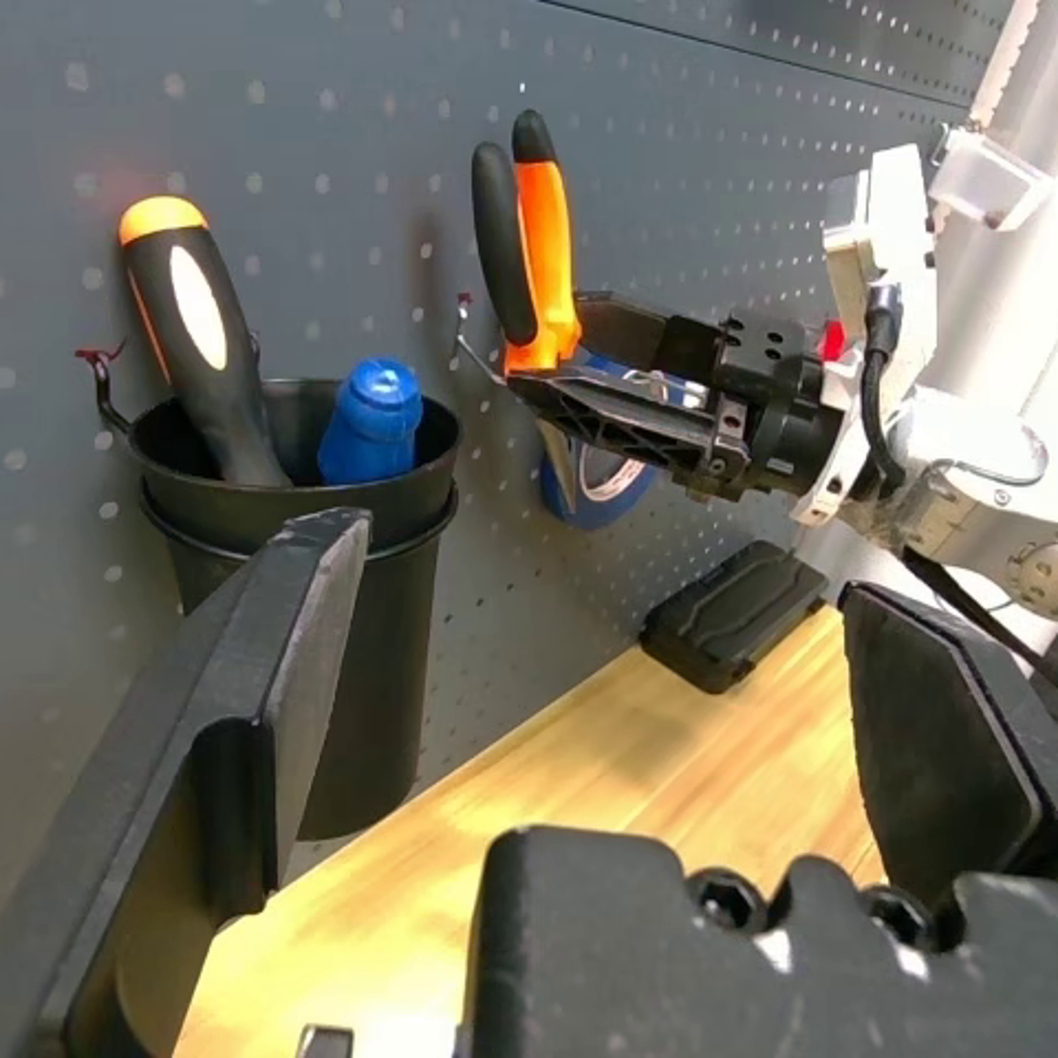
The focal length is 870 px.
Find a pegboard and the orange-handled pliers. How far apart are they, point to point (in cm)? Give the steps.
Pegboard: at (320, 126), depth ≈ 27.3 cm
Orange-handled pliers: at (521, 197), depth ≈ 33.2 cm
Gap in the image plane ≈ 6.1 cm
Depth gap = 33.2 - 27.3 = 5.9 cm
Distance = sqrt(gap in the image plane^2 + depth gap^2) = sqrt(6.1^2 + 5.9^2) = 8.5 cm
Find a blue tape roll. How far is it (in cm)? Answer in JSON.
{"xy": [613, 483], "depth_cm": 50.5}
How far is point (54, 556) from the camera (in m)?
0.257
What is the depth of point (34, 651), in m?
0.263
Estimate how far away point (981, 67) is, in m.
0.770
